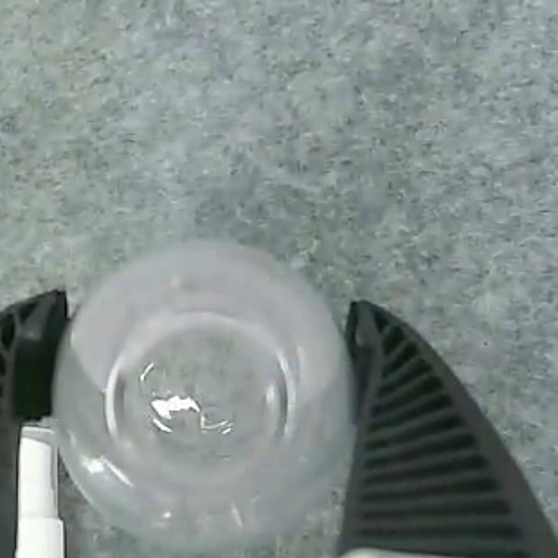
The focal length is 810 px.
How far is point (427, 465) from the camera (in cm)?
9.4
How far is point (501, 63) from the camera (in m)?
0.28
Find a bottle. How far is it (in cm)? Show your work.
Pixel: (204, 369)
Edge pixels: (203, 242), (203, 549)
Span in the image = 549 − 242 = 307 px
True span ≈ 4.6 cm
Distance from the camera = focal length × true span / span in the image = 810 × 4.6 / 307 = 12.1 cm
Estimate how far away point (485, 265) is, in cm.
24.4
